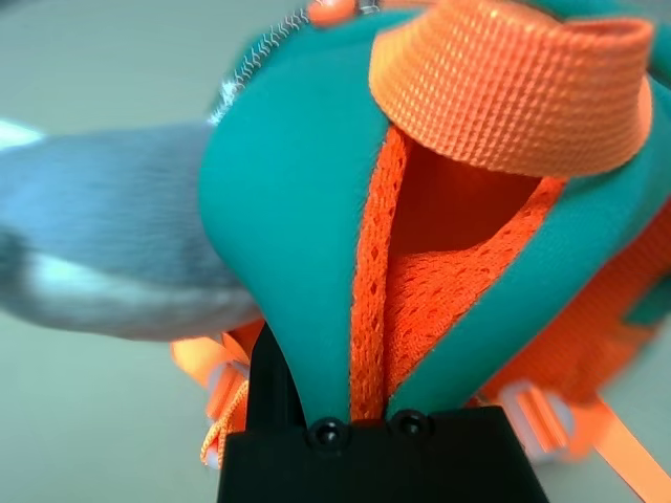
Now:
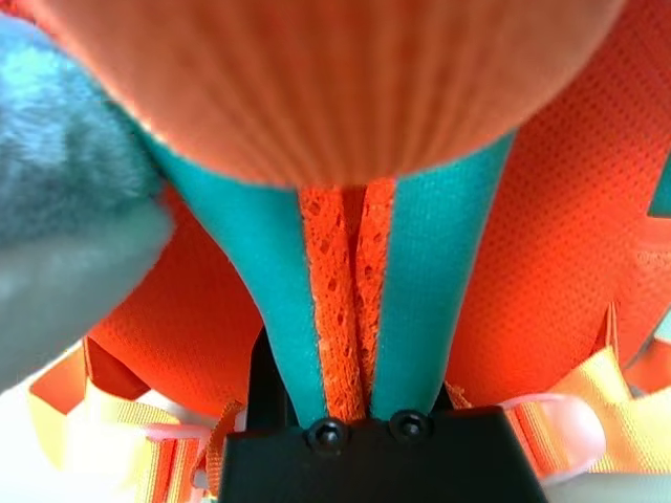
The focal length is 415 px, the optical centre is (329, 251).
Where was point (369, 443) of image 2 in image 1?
on the gripper
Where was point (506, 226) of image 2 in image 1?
[528, 370]
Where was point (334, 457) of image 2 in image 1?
on the gripper
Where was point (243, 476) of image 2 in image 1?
on the gripper
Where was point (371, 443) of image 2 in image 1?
on the gripper
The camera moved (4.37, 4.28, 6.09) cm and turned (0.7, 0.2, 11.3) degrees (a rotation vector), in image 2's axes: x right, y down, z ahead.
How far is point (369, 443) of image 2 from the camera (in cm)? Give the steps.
Same point in image 1: it moves with the camera, so can't triangulate
Depth by eye ≈ 6.6 cm
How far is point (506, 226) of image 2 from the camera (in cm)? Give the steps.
Same point in image 1: (528, 370)
Lens distortion: small
With the camera's turn undone = (528, 370) rotated by (-0.7, -0.2, -11.3) degrees = (547, 334)
Shift in y = 334 − 226 = 108 px
Pixels from centre = 334 − 251 = 83 px
Depth = (focal length × move down − pixels from centre × move ahead) / shift = (415 × 4.28 − 83 × 6.09) / 108 = (1776.2 − 505.47) / 108 = 1270.73 / 108 = 11.8 cm
